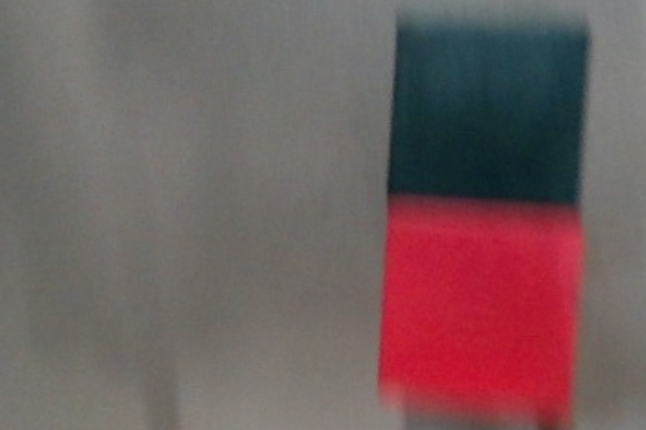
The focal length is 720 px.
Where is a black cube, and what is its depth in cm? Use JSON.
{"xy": [489, 113], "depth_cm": 12.7}
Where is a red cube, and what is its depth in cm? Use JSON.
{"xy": [478, 310], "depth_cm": 12.7}
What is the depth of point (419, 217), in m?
0.129
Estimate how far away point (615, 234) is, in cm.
16.0
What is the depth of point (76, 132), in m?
0.180
